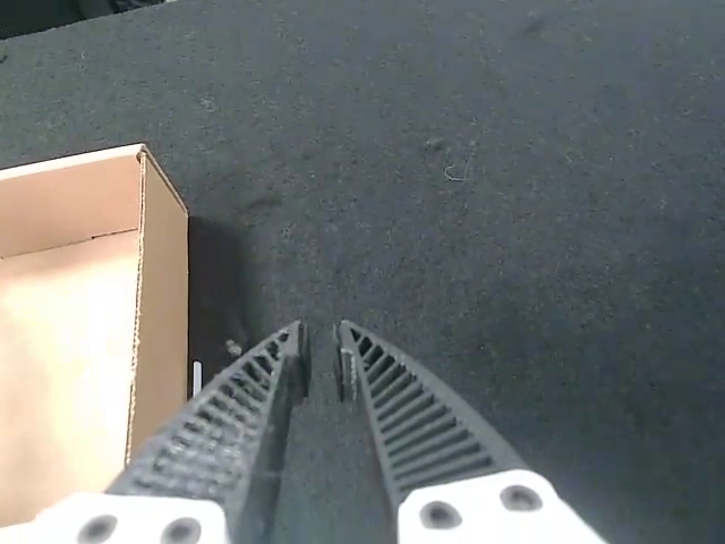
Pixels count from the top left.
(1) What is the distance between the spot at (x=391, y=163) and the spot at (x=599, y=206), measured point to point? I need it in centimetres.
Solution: About 10.3 centimetres.
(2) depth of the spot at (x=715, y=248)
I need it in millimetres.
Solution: About 223 millimetres.
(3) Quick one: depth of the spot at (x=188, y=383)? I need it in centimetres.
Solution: About 22.2 centimetres.
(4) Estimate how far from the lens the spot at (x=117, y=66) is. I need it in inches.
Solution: About 13.4 inches.
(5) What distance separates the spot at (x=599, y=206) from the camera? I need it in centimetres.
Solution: About 24.1 centimetres.
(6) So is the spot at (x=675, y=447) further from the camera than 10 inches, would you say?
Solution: No.
